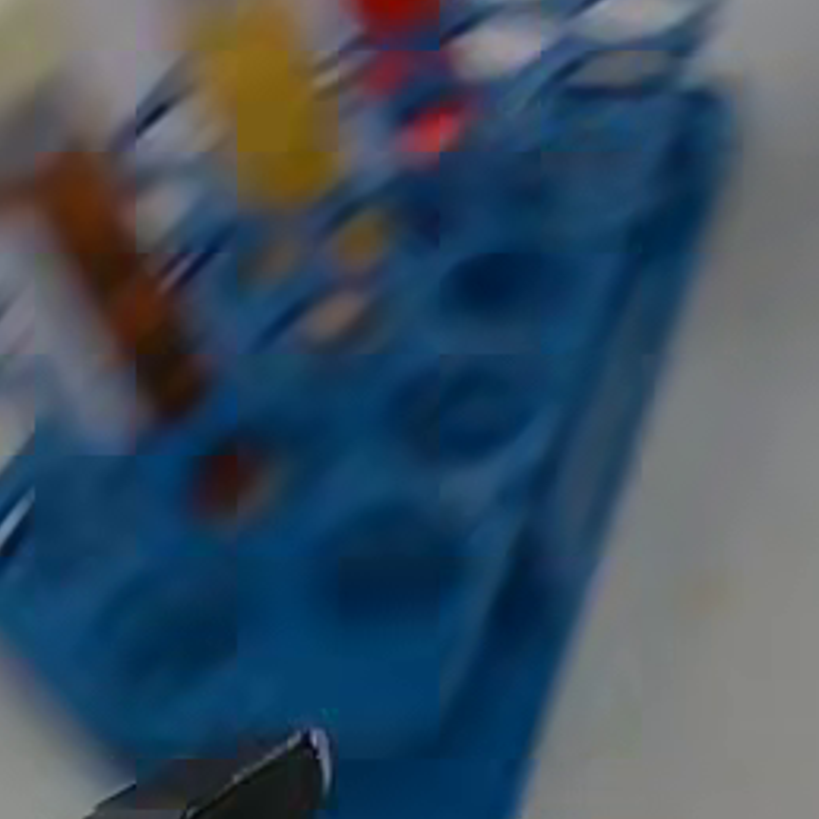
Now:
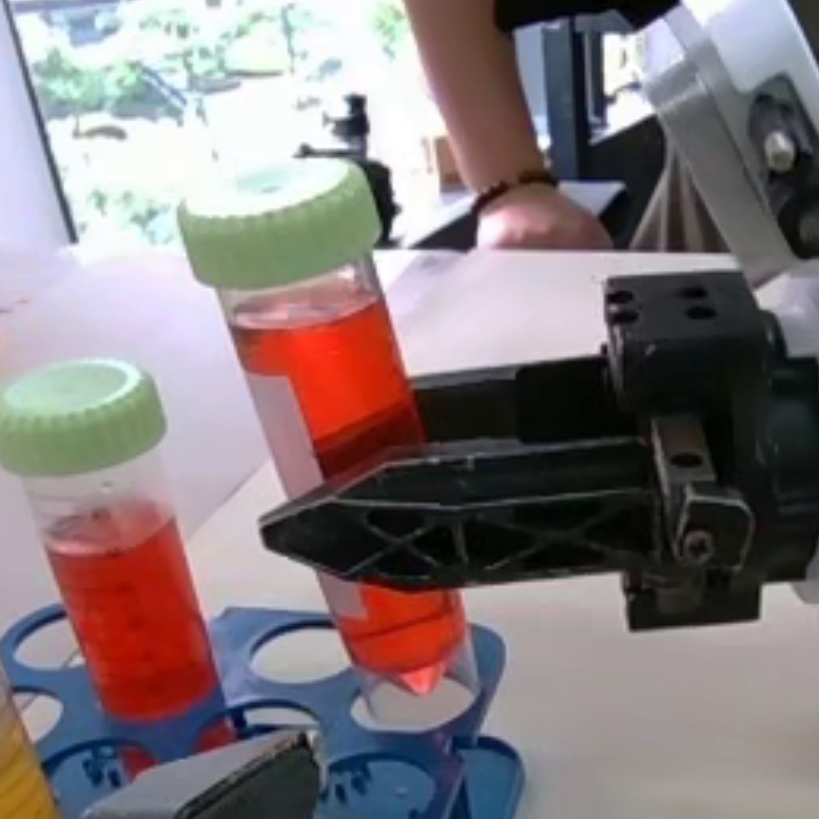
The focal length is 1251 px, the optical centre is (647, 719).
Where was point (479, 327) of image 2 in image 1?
out of view
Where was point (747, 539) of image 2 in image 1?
out of view
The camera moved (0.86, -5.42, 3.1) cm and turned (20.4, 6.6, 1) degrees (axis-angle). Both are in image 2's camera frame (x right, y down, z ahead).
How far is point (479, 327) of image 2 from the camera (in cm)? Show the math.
Same point in image 1: out of view, so can't triangulate
Depth by eye ≈ 67.1 cm
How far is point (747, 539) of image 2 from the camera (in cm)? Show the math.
Same point in image 1: out of view, so can't triangulate
Depth by eye ≈ 23.3 cm
